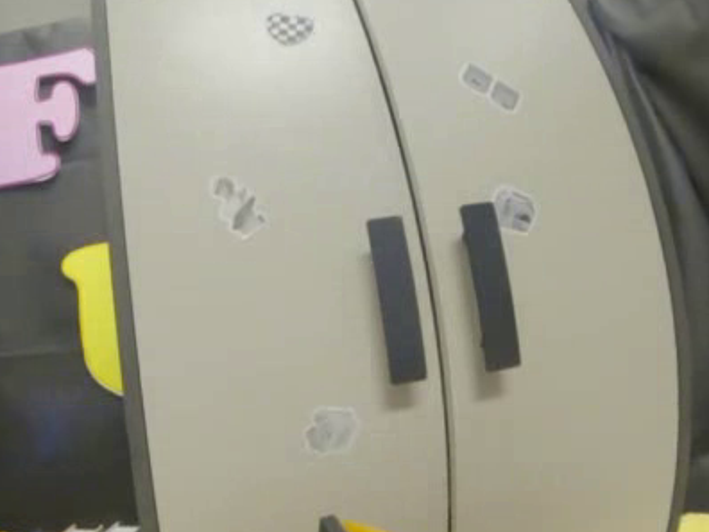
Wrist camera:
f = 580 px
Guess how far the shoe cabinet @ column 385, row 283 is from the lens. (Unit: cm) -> 45.6 cm
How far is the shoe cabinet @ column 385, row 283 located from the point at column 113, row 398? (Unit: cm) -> 66.4 cm
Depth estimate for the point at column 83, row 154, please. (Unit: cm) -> 96.8 cm
